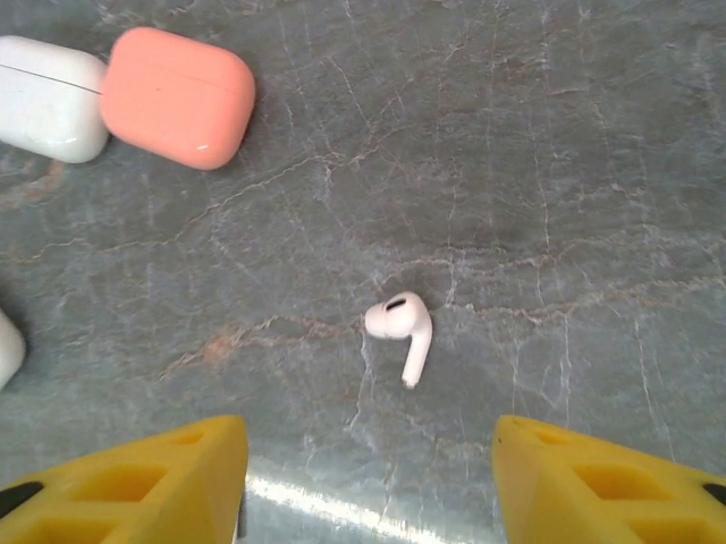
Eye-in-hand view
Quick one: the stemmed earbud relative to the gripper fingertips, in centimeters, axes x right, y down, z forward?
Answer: (1.0, -1.4, 5.6)
